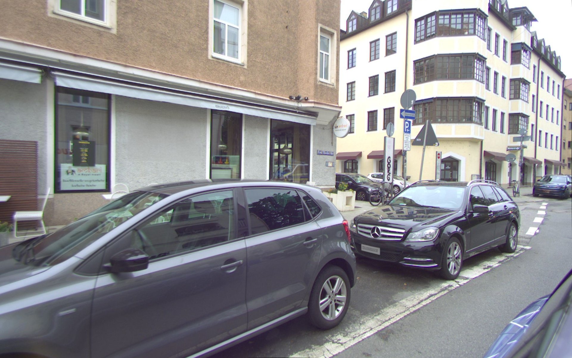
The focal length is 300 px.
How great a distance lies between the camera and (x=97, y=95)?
7839mm

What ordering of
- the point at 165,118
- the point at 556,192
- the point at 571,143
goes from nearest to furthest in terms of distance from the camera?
the point at 165,118 → the point at 556,192 → the point at 571,143

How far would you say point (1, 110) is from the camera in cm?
622

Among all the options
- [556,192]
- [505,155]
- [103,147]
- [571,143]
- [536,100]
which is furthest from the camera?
[571,143]

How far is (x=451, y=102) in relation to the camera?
22709 millimetres

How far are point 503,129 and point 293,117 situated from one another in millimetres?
25909

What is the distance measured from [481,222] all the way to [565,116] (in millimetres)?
51355

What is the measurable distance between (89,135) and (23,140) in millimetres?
1262

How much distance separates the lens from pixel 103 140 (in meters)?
7.63

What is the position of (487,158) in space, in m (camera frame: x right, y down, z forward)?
(17.10, -1.38, 24.65)

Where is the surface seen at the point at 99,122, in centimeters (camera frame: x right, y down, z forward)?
(-485, -136, 785)

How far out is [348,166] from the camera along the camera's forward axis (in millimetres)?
30627

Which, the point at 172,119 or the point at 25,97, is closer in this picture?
the point at 25,97

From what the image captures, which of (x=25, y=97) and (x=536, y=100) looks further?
(x=536, y=100)

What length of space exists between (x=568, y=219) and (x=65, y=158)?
15.7 metres

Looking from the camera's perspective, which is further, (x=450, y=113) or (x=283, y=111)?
(x=450, y=113)

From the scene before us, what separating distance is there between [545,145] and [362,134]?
81.4 feet

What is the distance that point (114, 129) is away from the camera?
7.54 m

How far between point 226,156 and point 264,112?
76.1 inches

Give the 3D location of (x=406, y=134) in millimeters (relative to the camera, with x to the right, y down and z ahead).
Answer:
(10519, -3364, 24967)

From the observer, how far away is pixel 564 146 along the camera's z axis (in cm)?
4099

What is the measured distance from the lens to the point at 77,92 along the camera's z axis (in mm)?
7310

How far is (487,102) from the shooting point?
76.7 feet
